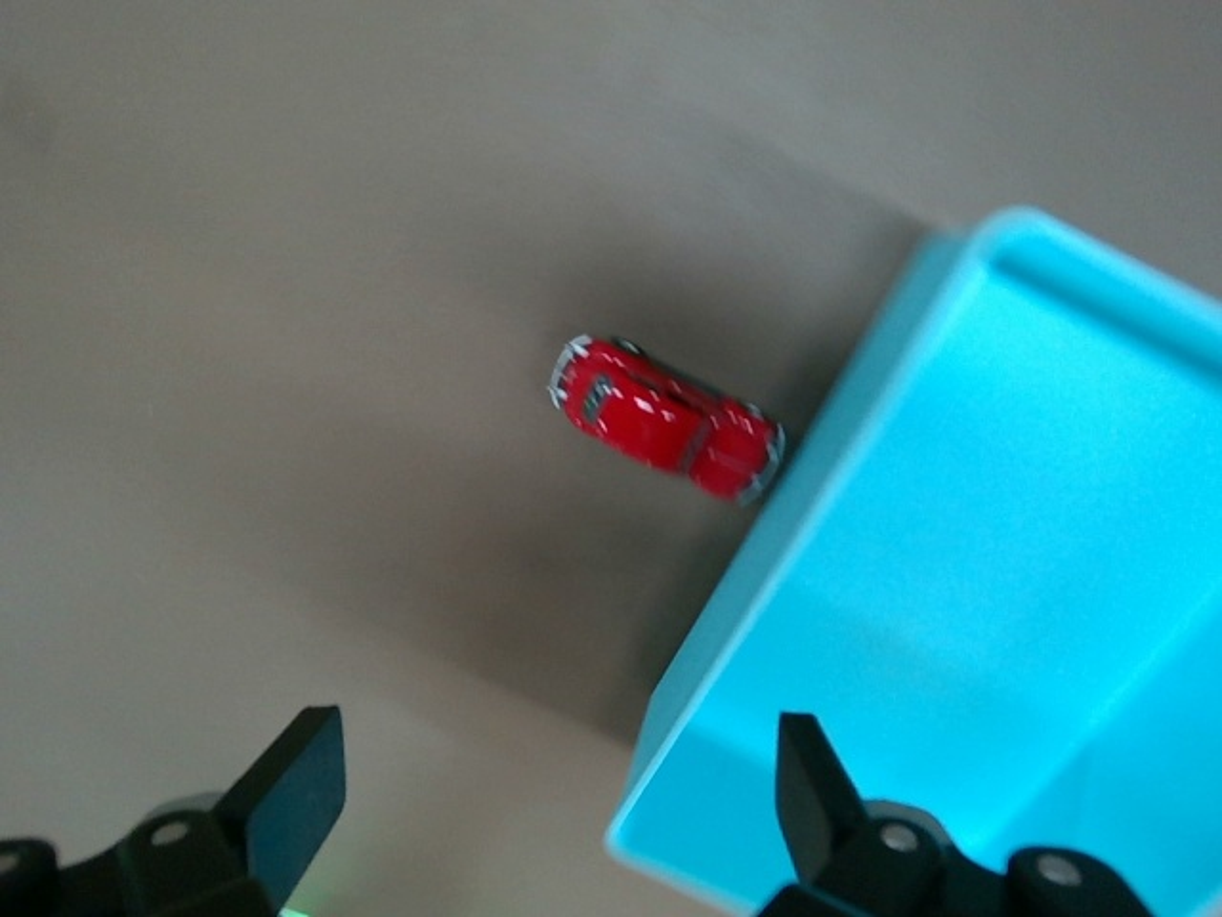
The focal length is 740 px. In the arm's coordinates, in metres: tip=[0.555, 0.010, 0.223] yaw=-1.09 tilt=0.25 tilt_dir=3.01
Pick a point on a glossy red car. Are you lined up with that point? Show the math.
Glossy red car: at (663, 419)
Spot straight below the gripper: (648, 459)
Error right in the image ≈ 0.007 m
Error up in the image ≈ 0.020 m
Image right, in the arm's axes = (cos(yaw), sin(yaw)) = (cos(-1.09), sin(-1.09)) = (0.462, -0.887)
Image up, in the arm's axes = (-sin(yaw), cos(yaw)) = (0.887, 0.462)
Move = error right × image right + error up × image up = 0.007 × (0.462, -0.887) + 0.020 × (0.887, 0.462) = (0.021, 0.003) m
Target = tip + move = (0.555, 0.010) + (0.021, 0.003) = (0.576, 0.013) m
Length of the move = √(0.021² + 0.003²) = 0.021 m
Lined up (within 0.02 m)? 0.021 ≥ 0.02, so no
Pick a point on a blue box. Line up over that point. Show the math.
Blue box: at (974, 581)
Spot straight below the gripper: (648, 459)
Error right in the image ≈ 0.168 m
Error up in the image ≈ -0.074 m
Image right, in the arm's axes = (cos(yaw), sin(yaw)) = (cos(-1.09), sin(-1.09)) = (0.462, -0.887)
Image up, in the arm's axes = (-sin(yaw), cos(yaw)) = (0.887, 0.462)
Move = error right × image right + error up × image up = 0.168 × (0.462, -0.887) + (-0.074) × (0.887, 0.462) = (0.012, -0.183) m
Target = tip + move = (0.555, 0.010) + (0.012, -0.183) = (0.567, -0.173) m
Length of the move = √(0.012² + (-0.183)²) = 0.183 m
Lined up to begin with (within 0.02 m)? 0.183 ≥ 0.02, so no
